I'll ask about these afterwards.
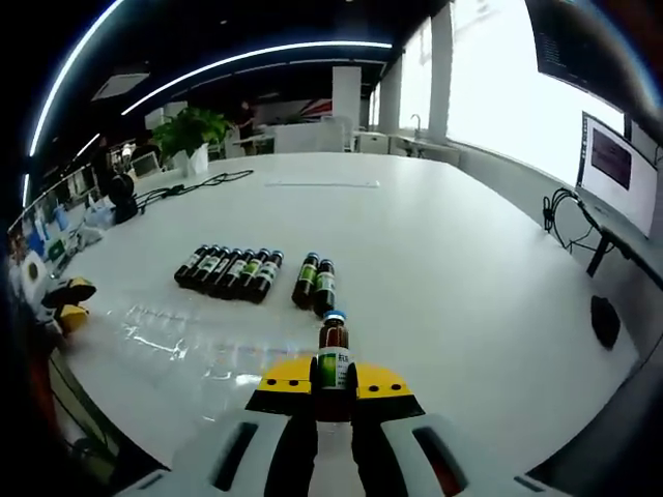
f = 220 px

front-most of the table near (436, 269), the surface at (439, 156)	The table near (436, 269).
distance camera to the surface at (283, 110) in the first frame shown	494 cm.
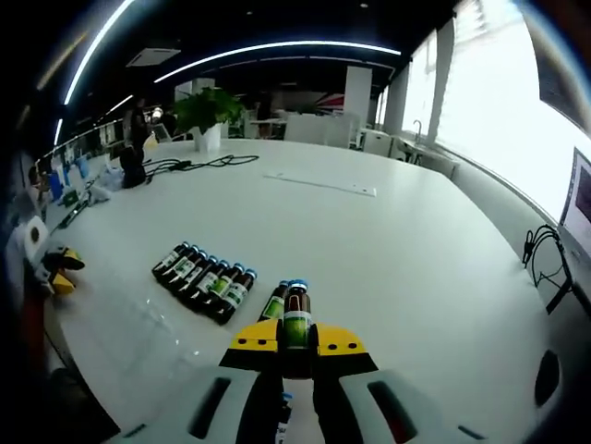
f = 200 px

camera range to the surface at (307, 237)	30 cm.
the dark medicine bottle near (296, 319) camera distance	10 cm.
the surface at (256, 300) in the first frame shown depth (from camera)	20 cm.
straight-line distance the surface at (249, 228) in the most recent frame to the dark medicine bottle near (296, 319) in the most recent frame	23 cm.
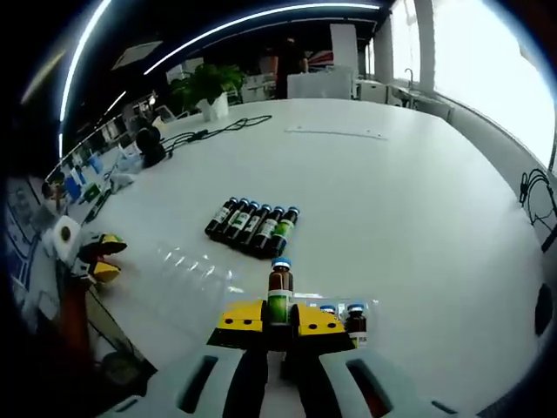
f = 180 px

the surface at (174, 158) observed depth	49 cm.
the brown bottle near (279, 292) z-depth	11 cm.
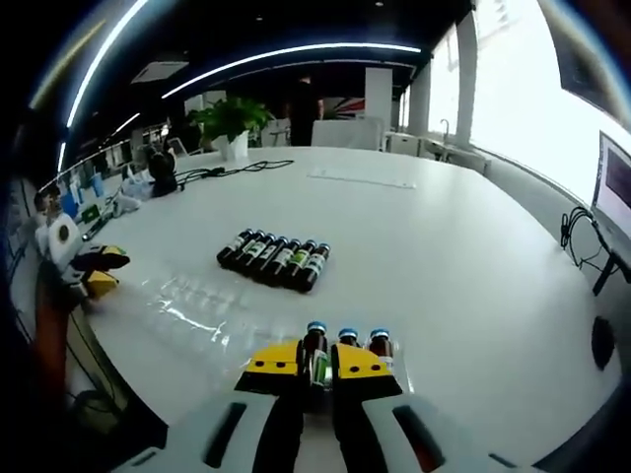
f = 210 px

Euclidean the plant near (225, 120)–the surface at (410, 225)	84 cm.
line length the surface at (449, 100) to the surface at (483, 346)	375 cm.
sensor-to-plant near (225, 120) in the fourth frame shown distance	71 cm.
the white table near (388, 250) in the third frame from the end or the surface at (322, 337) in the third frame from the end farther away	The white table near (388, 250) in the third frame from the end.
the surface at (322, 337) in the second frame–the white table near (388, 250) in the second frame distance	24 cm.
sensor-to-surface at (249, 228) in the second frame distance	31 cm.
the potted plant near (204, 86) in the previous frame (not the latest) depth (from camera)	63 cm.
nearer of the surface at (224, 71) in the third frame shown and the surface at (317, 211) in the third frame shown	The surface at (317, 211) in the third frame shown.
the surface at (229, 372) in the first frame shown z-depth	14 cm.
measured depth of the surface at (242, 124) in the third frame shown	62 cm.
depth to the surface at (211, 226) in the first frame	34 cm.
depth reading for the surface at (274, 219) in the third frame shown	22 cm.
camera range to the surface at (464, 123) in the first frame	156 cm.
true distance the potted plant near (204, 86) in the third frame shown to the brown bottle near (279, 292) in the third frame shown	89 cm.
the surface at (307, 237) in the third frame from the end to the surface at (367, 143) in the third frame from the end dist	295 cm.
